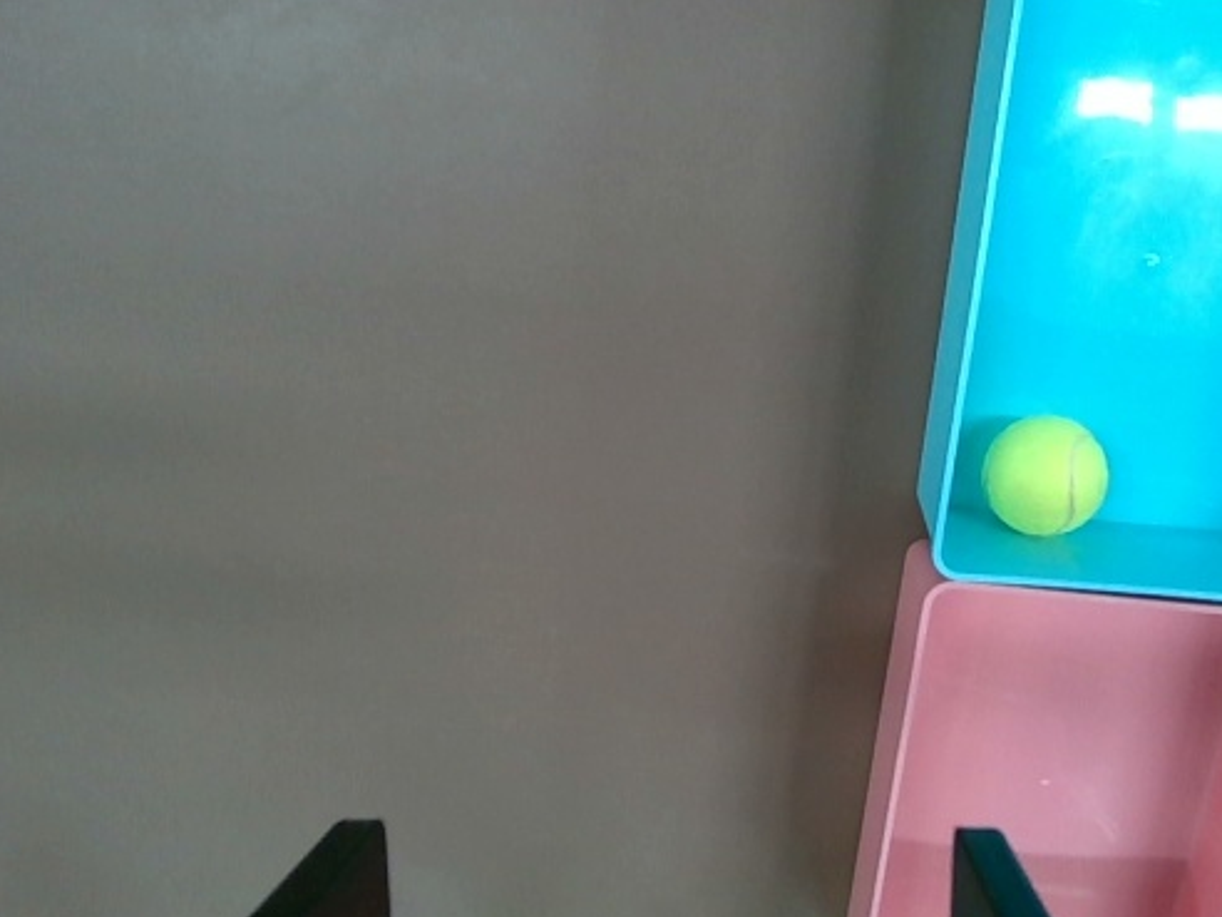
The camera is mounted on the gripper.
The yellow-green tennis ball or the pink bin: which one is farther away from the camera?
Answer:
the pink bin
What would you say the width of the yellow-green tennis ball is?
Answer:
6.4 cm
